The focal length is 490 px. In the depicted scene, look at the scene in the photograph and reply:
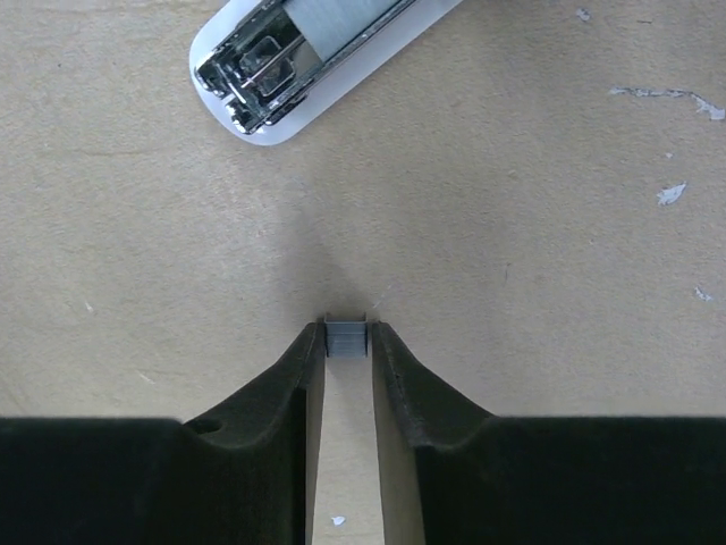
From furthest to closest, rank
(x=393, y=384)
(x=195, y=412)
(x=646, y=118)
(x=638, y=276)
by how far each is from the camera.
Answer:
(x=195, y=412)
(x=638, y=276)
(x=646, y=118)
(x=393, y=384)

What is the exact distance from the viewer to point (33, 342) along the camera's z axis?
15.5 cm

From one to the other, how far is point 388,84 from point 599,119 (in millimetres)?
53

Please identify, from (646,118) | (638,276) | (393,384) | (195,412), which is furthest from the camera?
(195,412)

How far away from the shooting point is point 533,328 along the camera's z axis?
0.153 m

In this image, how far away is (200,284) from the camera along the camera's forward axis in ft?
0.475

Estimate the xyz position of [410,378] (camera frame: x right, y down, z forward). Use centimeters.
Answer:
(0.9, 2.1, 9.7)

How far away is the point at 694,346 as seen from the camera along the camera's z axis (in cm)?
15.6

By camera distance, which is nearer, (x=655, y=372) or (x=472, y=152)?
(x=472, y=152)

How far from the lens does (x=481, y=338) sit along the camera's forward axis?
0.154 metres

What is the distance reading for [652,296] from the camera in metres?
0.148

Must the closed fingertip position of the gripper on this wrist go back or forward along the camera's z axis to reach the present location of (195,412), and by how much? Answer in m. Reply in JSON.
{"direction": "forward", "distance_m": 0.019}

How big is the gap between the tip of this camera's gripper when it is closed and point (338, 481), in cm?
7.2

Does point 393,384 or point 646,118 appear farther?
point 646,118

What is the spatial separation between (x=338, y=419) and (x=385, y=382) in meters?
0.080

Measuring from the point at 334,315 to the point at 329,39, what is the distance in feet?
0.267

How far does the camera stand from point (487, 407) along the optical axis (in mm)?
168

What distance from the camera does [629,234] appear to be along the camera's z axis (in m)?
0.138

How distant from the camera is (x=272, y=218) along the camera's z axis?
0.135 metres

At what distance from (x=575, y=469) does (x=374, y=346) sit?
9.4 cm

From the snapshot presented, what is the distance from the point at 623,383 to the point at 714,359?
28 millimetres

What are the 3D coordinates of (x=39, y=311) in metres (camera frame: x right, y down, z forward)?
(-0.100, 0.012, 0.149)

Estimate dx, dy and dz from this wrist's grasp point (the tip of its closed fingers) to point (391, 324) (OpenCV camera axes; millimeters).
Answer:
(14, -2, 2)

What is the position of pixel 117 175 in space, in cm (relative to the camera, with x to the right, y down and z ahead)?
(-6.5, -2.6, 12.9)

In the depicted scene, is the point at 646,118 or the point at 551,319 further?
the point at 551,319

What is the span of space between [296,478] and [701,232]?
0.421 ft

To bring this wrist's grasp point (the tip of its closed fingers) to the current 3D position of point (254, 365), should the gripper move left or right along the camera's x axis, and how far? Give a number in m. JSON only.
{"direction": "left", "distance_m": 0.031}
